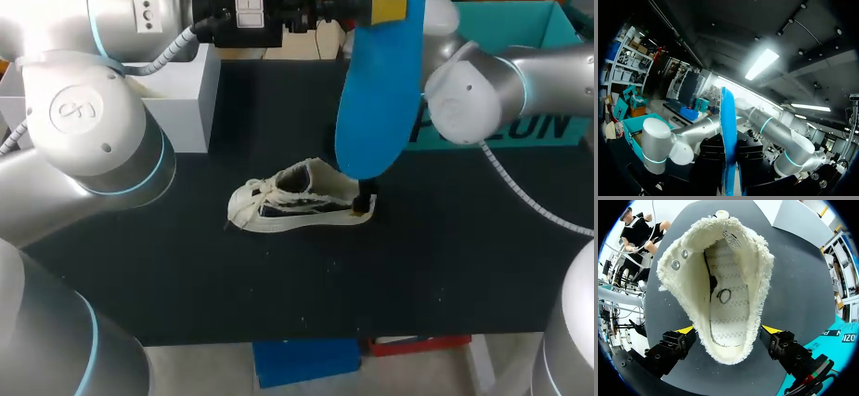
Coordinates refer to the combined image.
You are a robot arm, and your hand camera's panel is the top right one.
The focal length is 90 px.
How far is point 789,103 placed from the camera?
530.4cm

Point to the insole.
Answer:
[729, 146]

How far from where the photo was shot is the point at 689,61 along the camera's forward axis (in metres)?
4.648

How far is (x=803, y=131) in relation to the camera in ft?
18.707

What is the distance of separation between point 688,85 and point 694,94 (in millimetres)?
242

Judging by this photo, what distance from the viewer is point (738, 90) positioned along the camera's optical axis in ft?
21.105

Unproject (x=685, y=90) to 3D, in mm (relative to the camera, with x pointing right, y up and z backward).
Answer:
(-1024, 243, -1671)

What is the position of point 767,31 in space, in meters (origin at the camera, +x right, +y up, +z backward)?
(0.931, 1.861, -1.579)

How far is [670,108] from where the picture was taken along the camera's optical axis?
125.9 centimetres

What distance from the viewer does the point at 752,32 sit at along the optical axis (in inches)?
74.30

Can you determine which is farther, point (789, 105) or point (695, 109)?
point (789, 105)

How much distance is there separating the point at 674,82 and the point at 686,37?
2288mm

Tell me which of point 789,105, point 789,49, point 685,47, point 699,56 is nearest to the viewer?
point 789,49

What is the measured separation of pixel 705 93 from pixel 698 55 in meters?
2.978

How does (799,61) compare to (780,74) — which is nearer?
(799,61)

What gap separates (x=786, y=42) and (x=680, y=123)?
130.01 inches

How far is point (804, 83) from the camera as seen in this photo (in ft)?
8.133

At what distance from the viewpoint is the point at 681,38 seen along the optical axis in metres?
2.410
